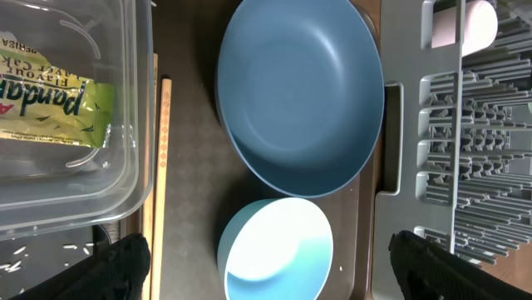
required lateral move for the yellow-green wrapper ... left
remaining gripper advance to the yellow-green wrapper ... 9 centimetres
